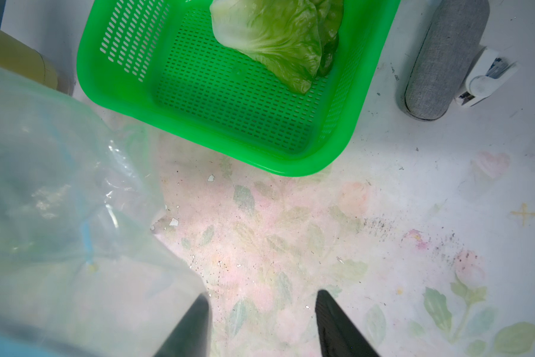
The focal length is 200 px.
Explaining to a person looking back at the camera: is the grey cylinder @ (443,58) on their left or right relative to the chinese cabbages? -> left
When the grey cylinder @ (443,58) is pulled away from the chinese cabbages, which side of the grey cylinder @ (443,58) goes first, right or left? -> right
